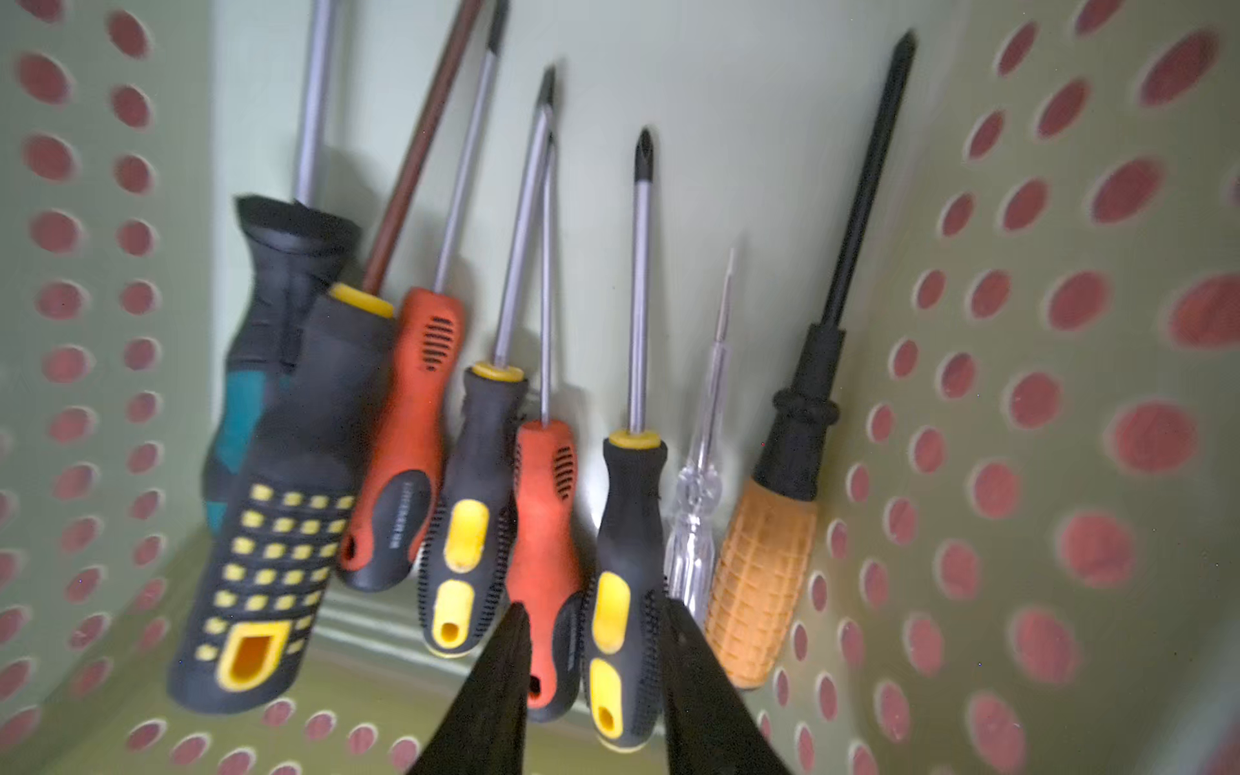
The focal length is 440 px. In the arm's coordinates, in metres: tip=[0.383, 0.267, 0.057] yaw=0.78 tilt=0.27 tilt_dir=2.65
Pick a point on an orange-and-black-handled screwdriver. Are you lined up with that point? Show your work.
Orange-and-black-handled screwdriver: at (544, 571)
Spot straight below the gripper: (615, 565)
Gap right in the picture ≈ -0.020 m
Gap up in the picture ≈ -0.005 m
Picture right, in the arm's axes = (cos(yaw), sin(yaw)) = (cos(0.78), sin(0.78)) = (0.711, 0.703)
Picture up, in the arm's axes = (-sin(yaw), cos(yaw)) = (-0.703, 0.711)
Move = gap right · picture right + gap up · picture up = -0.020 · (0.711, 0.703) + (-0.005) · (-0.703, 0.711) = (-0.011, -0.018) m
Goal = tip + move = (0.383, 0.267) + (-0.011, -0.018) = (0.372, 0.249) m
Distance to move = √((-0.011)² + (-0.018)²) = 0.021 m
Lined up (within 0.02 m)? 0.021 ≥ 0.02, so no
